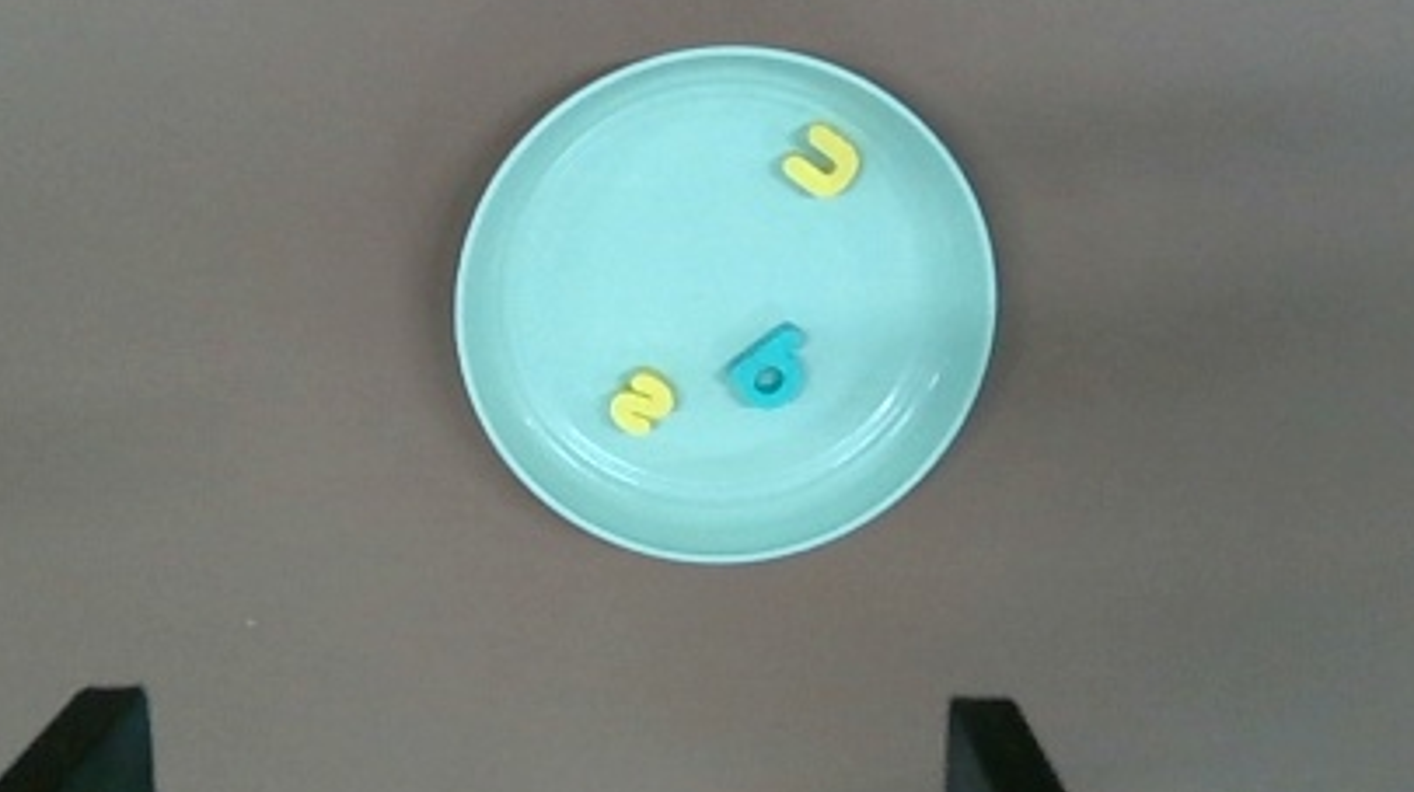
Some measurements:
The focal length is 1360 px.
Does the pale mint-green plate at pixel 647,245 measure wider than 130 mm across? Write 1 for yes and 0 for no. -> 1
I'd like the distance from the camera to the pale mint-green plate at pixel 647,245. Report lengths in mm. Roughly is fine. Tell me briefly. -> Close to 508 mm.
